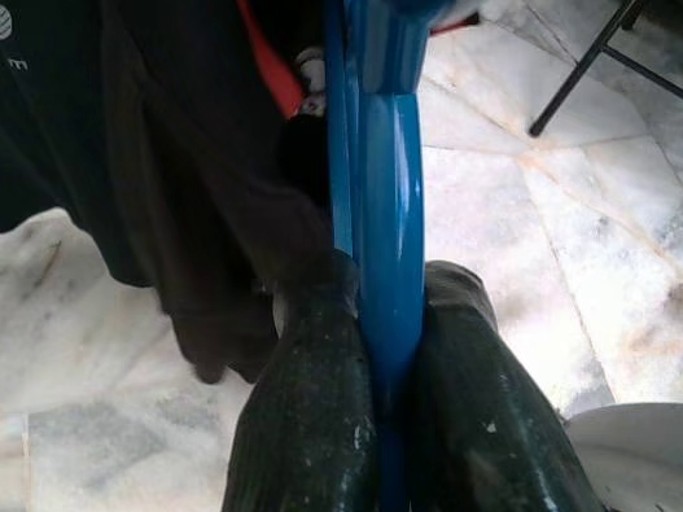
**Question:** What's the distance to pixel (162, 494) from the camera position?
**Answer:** 72.4 cm.

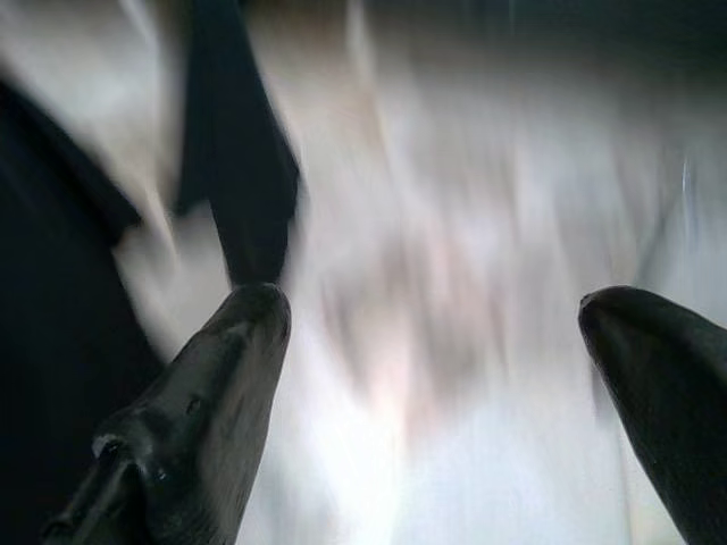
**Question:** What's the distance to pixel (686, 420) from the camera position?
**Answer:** 6.8 cm.

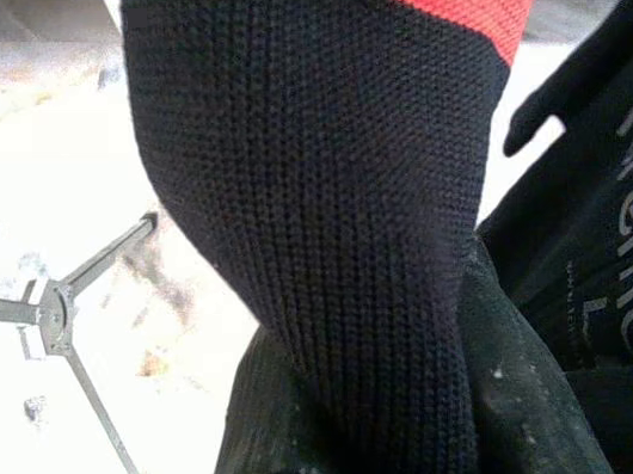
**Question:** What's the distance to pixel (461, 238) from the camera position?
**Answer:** 6.1 cm.

